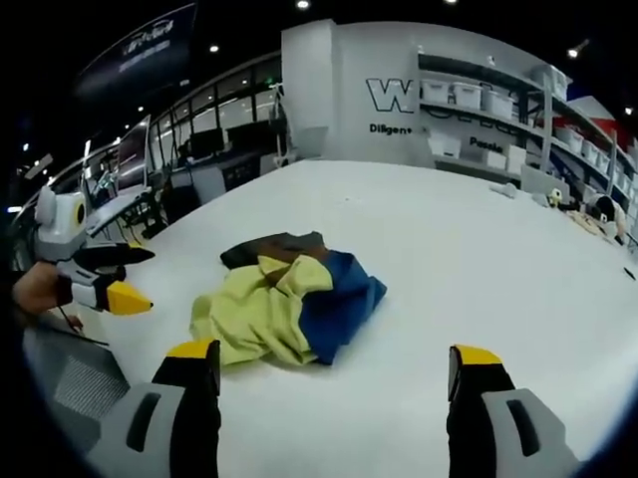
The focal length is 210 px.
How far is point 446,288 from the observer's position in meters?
0.256

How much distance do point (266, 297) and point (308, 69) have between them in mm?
2787

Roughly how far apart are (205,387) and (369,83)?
2904 mm

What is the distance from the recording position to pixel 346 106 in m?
2.225

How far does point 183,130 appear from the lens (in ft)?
11.767

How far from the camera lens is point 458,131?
192.5 cm

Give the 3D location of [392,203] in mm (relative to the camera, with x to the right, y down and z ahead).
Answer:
(159, -118, 515)

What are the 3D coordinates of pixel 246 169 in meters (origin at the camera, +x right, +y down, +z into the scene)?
(-0.952, -0.910, 2.146)

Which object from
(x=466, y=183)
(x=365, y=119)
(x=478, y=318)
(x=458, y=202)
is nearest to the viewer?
(x=478, y=318)

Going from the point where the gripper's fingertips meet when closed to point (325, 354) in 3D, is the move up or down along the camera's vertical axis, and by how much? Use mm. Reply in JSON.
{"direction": "down", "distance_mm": 37}

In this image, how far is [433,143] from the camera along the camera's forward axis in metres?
1.796

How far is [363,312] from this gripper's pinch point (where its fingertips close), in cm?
7.4

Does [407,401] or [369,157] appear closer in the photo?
[407,401]

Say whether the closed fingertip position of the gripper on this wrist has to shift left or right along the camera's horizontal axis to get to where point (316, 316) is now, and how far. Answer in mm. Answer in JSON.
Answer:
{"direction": "left", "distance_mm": 24}

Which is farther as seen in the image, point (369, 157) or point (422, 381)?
point (369, 157)

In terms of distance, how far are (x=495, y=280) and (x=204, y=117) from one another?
16.956 ft

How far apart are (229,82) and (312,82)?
2.272 m

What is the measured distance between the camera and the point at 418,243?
0.355m

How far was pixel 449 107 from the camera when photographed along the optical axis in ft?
4.556

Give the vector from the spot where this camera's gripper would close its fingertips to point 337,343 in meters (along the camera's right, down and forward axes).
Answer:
(-0.005, 0.027, 0.045)

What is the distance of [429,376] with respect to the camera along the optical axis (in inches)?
6.24

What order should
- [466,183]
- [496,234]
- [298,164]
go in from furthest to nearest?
[298,164]
[466,183]
[496,234]

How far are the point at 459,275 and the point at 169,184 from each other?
3204 millimetres

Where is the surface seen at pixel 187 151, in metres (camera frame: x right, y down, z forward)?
(-1.884, -1.295, 2.099)

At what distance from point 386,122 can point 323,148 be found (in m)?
0.911

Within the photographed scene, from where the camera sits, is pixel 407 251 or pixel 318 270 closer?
pixel 318 270

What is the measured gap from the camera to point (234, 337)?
0.166m
